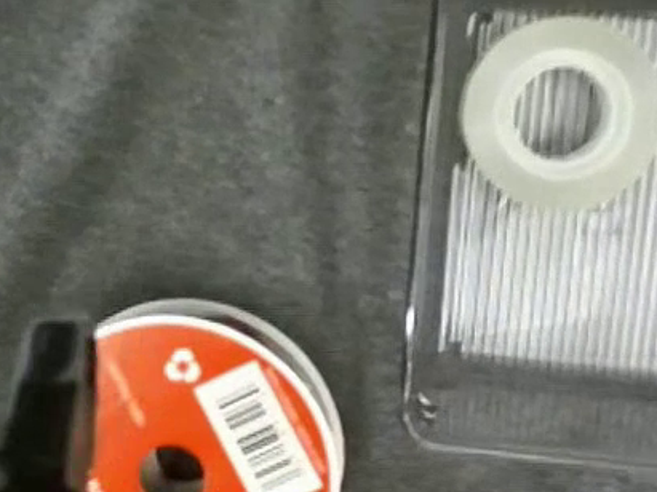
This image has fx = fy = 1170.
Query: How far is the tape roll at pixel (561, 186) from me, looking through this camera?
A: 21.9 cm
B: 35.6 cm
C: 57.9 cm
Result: B
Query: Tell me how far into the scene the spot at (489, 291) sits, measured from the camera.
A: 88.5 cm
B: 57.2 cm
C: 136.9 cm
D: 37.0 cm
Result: D
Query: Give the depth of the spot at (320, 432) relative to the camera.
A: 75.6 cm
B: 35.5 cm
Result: B
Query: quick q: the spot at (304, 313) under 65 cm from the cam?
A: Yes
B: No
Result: A
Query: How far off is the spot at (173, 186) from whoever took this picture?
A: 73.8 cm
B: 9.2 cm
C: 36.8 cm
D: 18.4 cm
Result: C
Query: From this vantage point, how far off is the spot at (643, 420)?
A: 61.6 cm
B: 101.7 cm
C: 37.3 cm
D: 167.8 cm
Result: C
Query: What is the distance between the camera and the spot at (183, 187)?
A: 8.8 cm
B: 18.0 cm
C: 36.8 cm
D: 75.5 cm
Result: C
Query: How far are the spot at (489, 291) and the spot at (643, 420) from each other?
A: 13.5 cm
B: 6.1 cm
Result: B
